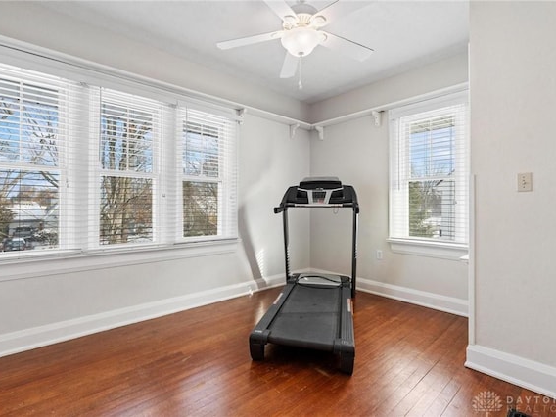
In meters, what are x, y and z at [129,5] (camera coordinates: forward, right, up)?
(2.37, -1.22, 1.67)

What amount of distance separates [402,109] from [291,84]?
147cm

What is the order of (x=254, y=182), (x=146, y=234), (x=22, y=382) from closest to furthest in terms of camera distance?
(x=22, y=382)
(x=146, y=234)
(x=254, y=182)

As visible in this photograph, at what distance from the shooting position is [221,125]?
3566mm

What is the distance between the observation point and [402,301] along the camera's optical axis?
11.5 feet

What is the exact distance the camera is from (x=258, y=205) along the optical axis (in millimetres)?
3962

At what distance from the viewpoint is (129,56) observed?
111 inches

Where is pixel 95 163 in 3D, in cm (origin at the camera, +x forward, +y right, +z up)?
(262, -167, 41)

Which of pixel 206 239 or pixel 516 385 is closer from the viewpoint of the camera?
pixel 516 385

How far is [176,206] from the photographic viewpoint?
316 cm

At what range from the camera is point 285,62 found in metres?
2.56

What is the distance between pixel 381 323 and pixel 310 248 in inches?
75.5

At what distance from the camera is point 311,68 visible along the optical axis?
3.50m

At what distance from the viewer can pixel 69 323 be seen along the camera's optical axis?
8.05 ft

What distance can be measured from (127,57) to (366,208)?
3.26 metres

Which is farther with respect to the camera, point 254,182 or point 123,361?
point 254,182

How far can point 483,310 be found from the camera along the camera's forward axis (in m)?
2.09

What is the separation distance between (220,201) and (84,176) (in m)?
1.47

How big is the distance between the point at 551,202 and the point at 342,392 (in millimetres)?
1709

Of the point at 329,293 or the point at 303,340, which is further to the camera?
the point at 329,293

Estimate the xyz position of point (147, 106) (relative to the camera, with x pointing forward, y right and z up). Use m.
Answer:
(2.95, -1.34, 1.04)

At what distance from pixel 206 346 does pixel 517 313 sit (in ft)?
7.26

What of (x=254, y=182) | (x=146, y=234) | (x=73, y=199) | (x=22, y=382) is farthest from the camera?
(x=254, y=182)
